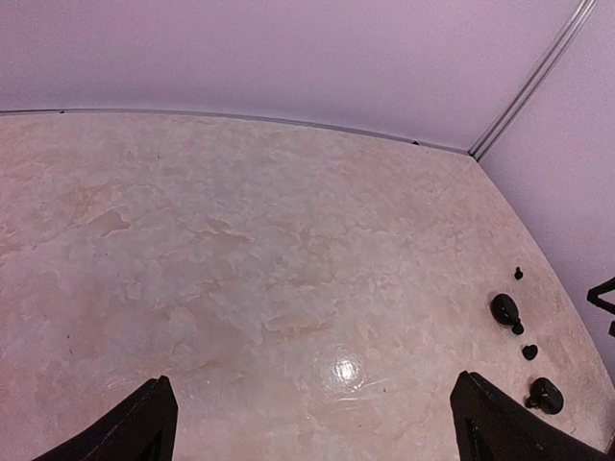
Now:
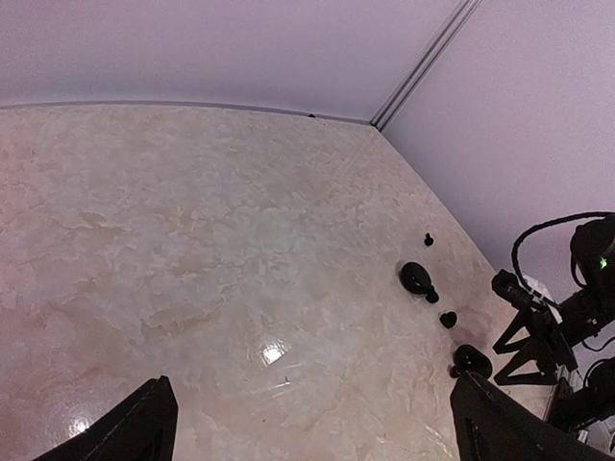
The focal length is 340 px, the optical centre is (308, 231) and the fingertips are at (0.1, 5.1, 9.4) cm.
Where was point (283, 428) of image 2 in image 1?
[376, 435]
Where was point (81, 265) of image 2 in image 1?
[206, 267]
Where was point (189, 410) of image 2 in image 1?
[297, 409]
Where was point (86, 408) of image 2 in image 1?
[201, 397]
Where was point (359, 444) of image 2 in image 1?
[438, 457]
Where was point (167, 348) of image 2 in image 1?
[282, 350]
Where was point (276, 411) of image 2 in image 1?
[372, 418]
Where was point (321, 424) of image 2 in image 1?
[408, 435]
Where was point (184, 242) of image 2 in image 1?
[303, 256]
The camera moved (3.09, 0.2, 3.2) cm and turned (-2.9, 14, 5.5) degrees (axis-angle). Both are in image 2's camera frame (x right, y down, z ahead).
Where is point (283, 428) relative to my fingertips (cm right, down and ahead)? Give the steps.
Match in image 1: (376, 435)
Lens distortion: too large to triangulate
Depth by eye ≈ 24.4 cm
Right of the camera ≈ -2.0 cm
Down from the camera ≈ 16.1 cm
From the fingertips = (right, down, depth) - fingertips = (-2.0, 16.1, 24.4) - (0.1, 5.1, 9.4) = (-2.1, 11.0, 15.0) cm
Would closing now pinch that exact spot? no
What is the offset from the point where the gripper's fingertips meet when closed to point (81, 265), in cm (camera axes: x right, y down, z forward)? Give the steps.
Match in image 1: (206, 267)
Lens distortion: too large to triangulate
Depth by eye ≈ 24.3 cm
Right of the camera ≈ -19.3 cm
Down from the camera ≈ 2.9 cm
From the fingertips = (right, down, depth) - fingertips = (-19.3, 2.9, 24.3) - (0.1, 5.1, 9.4) = (-19.4, -2.2, 14.9) cm
Would closing now pinch that exact spot? no
